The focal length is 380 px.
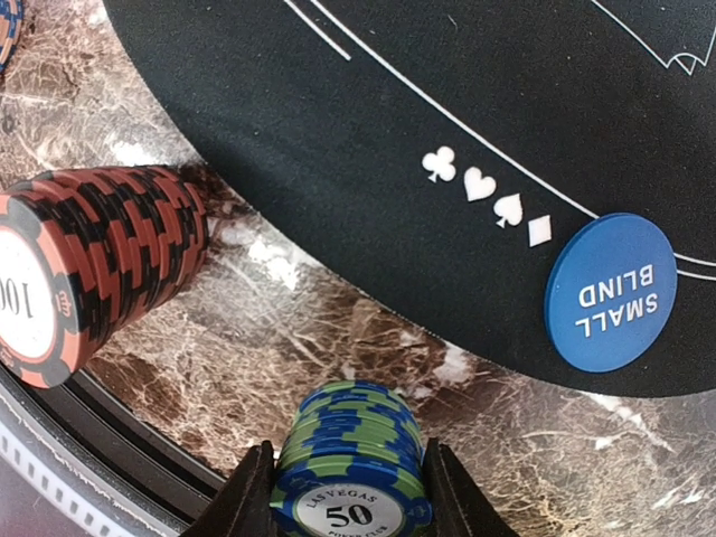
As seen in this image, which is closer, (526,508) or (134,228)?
(134,228)

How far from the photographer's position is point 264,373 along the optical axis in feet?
0.374

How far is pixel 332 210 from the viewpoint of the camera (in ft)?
0.319

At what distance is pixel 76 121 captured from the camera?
9.8 centimetres

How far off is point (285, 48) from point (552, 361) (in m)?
0.116

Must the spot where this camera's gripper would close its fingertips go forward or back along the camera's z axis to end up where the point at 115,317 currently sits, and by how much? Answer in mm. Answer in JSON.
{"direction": "back", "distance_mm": 27}

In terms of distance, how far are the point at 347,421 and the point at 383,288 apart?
3.6 cm

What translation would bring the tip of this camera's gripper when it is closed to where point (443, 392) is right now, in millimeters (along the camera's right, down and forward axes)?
(29, -14, 17)

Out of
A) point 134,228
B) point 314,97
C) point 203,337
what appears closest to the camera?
point 134,228

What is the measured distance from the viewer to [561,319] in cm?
9.5

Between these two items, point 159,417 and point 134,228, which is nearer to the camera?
point 134,228

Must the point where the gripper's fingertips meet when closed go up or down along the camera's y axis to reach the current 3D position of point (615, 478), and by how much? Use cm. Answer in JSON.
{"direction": "down", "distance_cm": 3.6}

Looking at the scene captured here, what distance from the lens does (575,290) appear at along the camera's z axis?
9.3 centimetres

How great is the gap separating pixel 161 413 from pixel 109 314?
7.8cm

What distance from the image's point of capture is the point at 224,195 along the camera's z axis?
0.331 ft

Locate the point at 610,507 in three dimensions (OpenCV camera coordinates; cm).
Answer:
(11.8, 10.7, 12.1)

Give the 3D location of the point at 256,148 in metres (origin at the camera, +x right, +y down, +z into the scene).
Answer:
(-0.024, -0.031, 0.094)

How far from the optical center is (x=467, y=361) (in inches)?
4.23

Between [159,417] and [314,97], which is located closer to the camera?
[314,97]

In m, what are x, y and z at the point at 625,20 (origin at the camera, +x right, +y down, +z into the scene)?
(0.081, -0.073, 0.075)

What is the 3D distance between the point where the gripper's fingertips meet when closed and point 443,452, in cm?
2.6

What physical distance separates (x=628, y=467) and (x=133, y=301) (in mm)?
183

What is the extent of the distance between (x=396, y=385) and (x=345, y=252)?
0.044 m

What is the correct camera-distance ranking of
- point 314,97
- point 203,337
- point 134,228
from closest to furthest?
point 134,228 → point 314,97 → point 203,337

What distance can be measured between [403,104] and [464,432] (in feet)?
0.330

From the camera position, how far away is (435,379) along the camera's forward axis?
0.360 ft

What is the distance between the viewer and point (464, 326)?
0.335 feet
